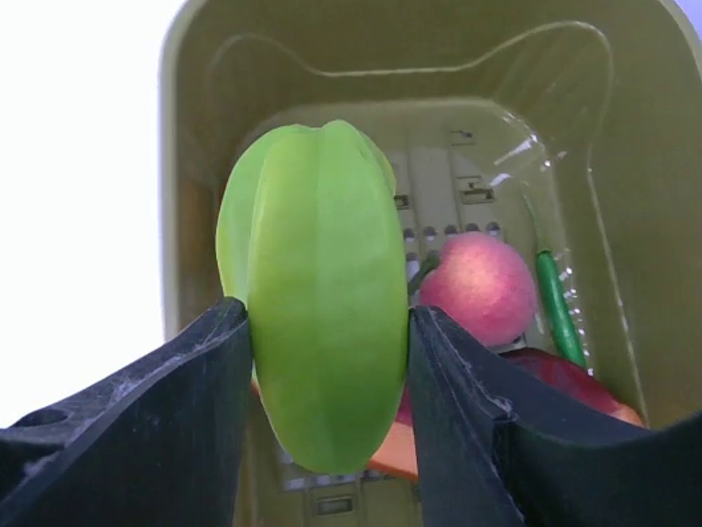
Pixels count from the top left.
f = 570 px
How far off is the surface at [116, 248] from the surface at [607, 386]?
Answer:
Close to 13.8 in.
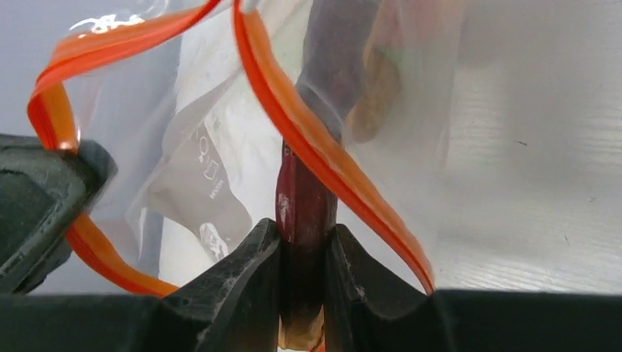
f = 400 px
How far off is the surface at [52, 167] from the surface at [25, 80]?
Answer:
Close to 20.0 in.
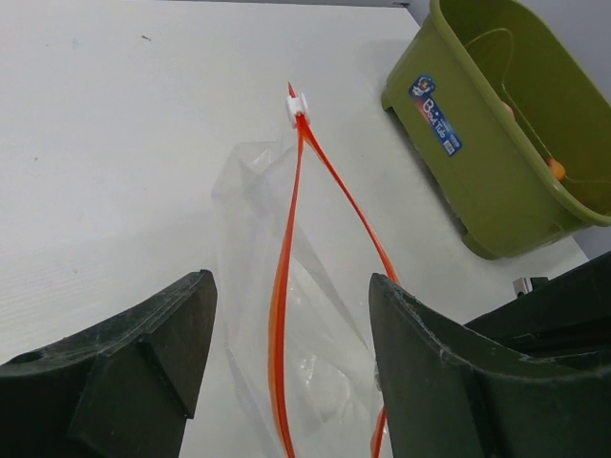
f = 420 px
How far off is the surface at [566, 326] from the surface at [199, 311]?
Answer:
Close to 5.5 in.
